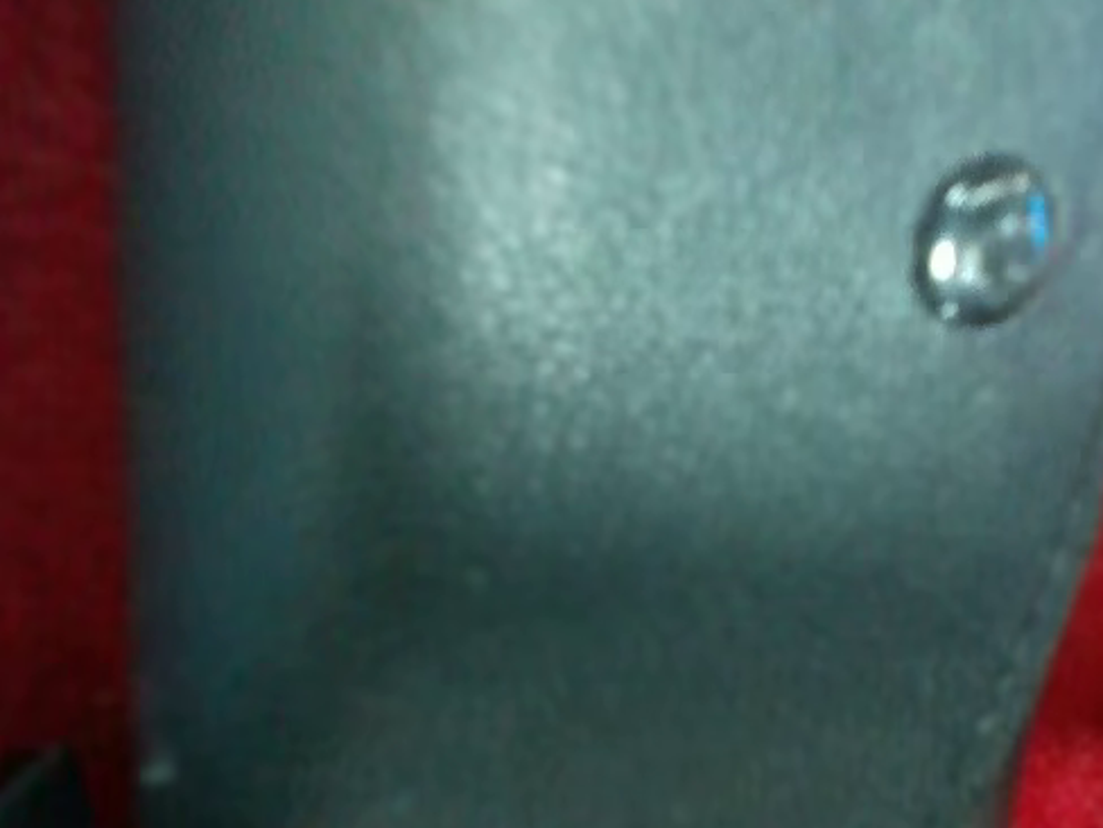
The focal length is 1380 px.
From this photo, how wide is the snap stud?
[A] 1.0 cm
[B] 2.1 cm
[A] 1.0 cm
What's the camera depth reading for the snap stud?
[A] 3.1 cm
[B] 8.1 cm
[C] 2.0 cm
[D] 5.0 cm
[B] 8.1 cm
